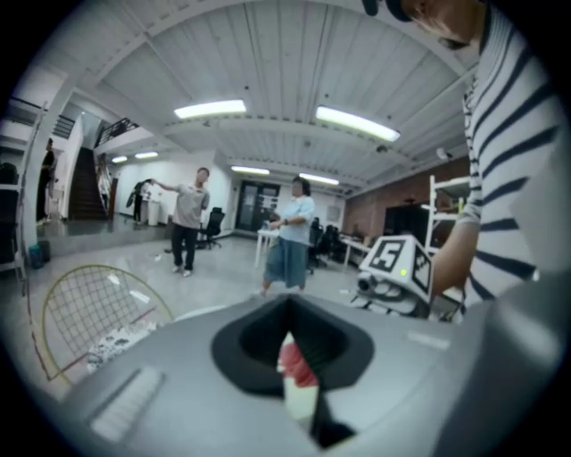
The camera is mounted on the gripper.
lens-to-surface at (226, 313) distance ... 0.2 feet
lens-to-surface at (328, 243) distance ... 12.3 feet
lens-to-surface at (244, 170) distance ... 12.9 feet
